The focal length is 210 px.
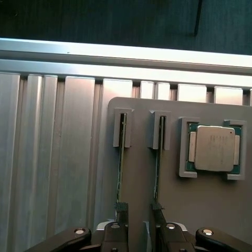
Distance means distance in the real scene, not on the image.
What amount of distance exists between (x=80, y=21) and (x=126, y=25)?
0.242 meters

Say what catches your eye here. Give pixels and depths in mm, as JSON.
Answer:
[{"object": "slatted aluminium table", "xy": [24, 157], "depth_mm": 217}]

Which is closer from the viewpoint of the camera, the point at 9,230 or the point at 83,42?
the point at 9,230

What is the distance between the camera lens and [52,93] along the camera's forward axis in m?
0.221

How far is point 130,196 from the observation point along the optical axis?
207 millimetres

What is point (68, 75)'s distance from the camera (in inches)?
8.74

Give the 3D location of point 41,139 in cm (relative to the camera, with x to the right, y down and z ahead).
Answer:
(-8.9, 1.4, 21.9)

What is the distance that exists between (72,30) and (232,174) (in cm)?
108.8

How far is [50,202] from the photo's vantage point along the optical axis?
0.215 meters

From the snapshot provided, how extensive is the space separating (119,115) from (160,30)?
1.038m

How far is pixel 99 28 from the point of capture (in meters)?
1.071

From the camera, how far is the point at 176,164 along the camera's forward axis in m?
0.208

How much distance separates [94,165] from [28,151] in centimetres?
7.1

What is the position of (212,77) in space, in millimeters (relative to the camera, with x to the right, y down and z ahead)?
(95, -53, 223)

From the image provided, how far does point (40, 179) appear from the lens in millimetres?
216

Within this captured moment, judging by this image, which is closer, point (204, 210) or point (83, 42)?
point (204, 210)

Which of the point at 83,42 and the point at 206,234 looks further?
the point at 83,42

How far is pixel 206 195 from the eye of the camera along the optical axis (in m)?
0.207
